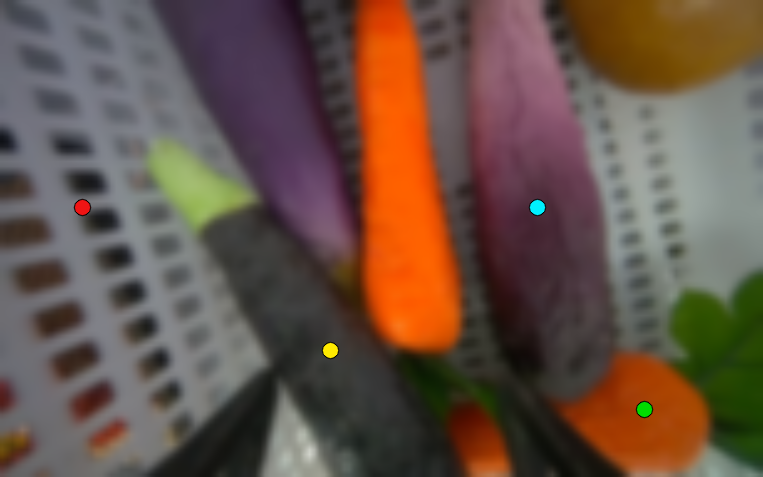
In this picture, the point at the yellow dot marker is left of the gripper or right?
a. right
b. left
b.
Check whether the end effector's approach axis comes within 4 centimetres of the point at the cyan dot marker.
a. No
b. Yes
a.
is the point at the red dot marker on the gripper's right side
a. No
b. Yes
a.
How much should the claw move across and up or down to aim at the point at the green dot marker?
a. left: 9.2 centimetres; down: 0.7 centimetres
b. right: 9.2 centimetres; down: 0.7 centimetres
b.
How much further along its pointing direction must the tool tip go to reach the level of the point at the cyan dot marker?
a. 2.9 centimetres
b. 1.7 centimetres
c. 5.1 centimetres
b.
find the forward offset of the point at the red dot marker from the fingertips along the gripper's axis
0.6 centimetres
